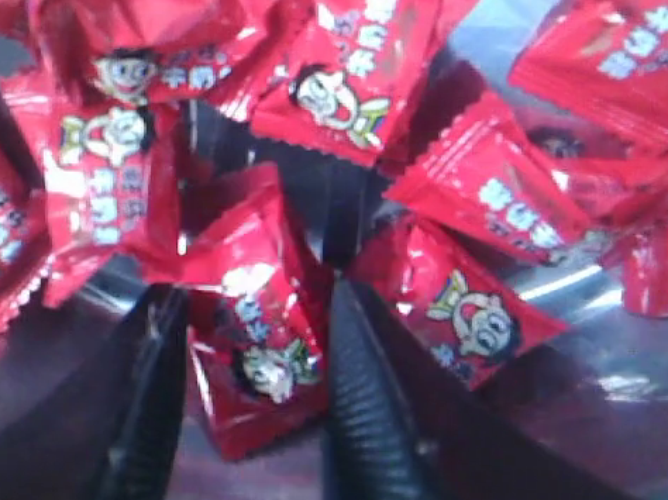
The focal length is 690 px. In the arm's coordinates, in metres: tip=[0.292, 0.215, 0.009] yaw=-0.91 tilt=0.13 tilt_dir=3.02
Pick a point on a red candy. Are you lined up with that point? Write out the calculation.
Red candy: at (461, 311)
Where the gripper would land: (260, 332)
Gap right in the image ≈ 0.035 m
Gap up in the image ≈ 0.002 m
Image right, in the arm's axes = (cos(yaw), sin(yaw)) = (cos(-0.91), sin(-0.91)) = (0.614, -0.790)
Image up, in the arm's axes = (-sin(yaw), cos(yaw)) = (0.790, 0.614)
Move = gap right * image right + gap up * image up = 0.035 * (0.614, -0.790) + 0.002 * (0.790, 0.614) = (0.023, -0.026) m
Goal = tip + move = (0.292, 0.215) + (0.023, -0.026) = (0.315, 0.189) m
Distance to move = sqrt(0.023^2 + (-0.026)^2) = 0.035 m
Lined up (within 0.02 m)? 0.035 >= 0.02, so no
